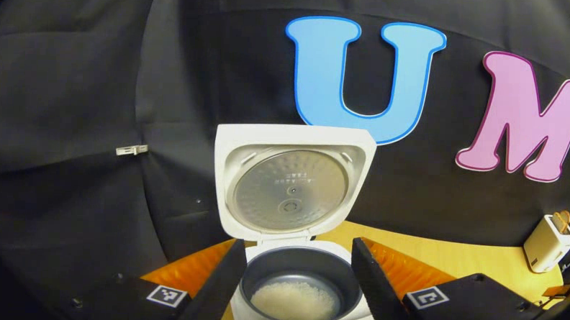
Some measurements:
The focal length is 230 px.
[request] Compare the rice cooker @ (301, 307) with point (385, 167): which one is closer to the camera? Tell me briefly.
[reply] Of the rice cooker @ (301, 307) and point (385, 167), nearest the camera position is the rice cooker @ (301, 307).
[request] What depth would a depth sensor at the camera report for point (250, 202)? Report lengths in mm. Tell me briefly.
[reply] The camera sees point (250, 202) at a depth of 341 mm.
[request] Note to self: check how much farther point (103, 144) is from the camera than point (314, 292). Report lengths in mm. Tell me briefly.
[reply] The distance from the camera to point (103, 144) exceeds that to point (314, 292) by 117 mm.
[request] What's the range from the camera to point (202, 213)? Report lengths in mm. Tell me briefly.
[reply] The range from the camera to point (202, 213) is 787 mm.
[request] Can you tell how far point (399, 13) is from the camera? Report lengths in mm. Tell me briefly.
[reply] Point (399, 13) lies at roughly 317 mm from the camera.
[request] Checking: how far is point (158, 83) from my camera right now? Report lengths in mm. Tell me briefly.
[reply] From the viewpoint of this photo, point (158, 83) is 587 mm away.
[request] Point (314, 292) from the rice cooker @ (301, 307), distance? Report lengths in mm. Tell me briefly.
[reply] Point (314, 292) and the rice cooker @ (301, 307) are 48 mm apart.
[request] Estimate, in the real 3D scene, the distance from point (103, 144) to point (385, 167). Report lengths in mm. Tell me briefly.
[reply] The distance from point (103, 144) to point (385, 167) is 761 mm.
